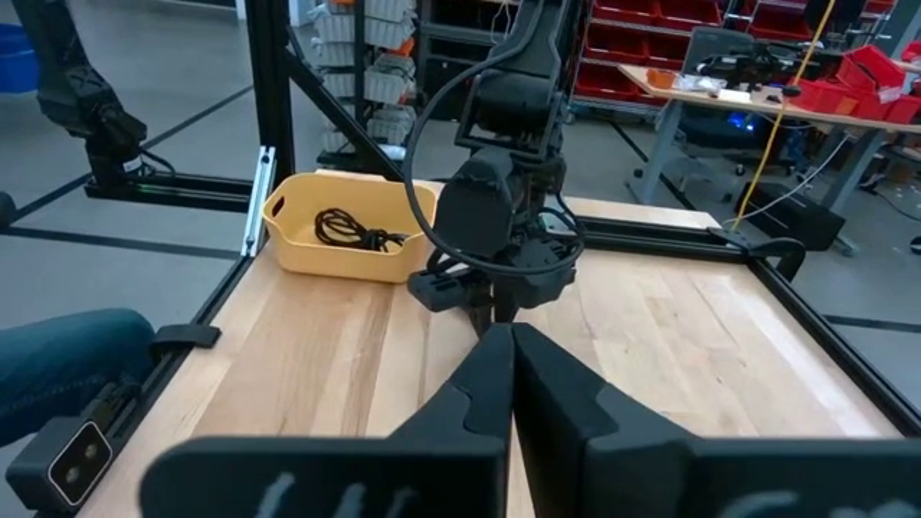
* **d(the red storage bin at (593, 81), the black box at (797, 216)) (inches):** 79
